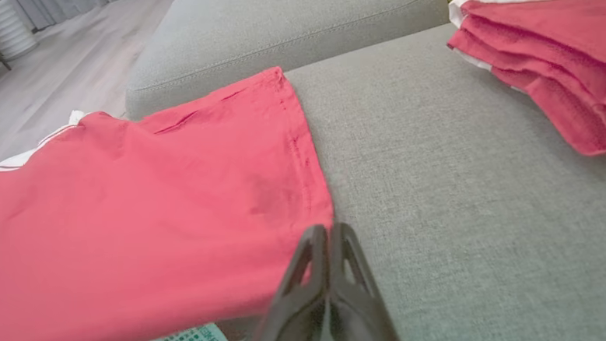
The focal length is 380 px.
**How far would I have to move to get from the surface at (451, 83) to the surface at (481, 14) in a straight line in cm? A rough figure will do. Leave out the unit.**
5

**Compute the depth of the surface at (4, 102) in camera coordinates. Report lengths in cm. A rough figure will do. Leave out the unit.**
217

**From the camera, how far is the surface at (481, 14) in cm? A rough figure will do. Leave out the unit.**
25

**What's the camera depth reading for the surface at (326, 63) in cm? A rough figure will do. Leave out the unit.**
41

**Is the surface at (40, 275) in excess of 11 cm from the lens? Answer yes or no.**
yes

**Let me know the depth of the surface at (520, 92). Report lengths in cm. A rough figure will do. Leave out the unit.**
25

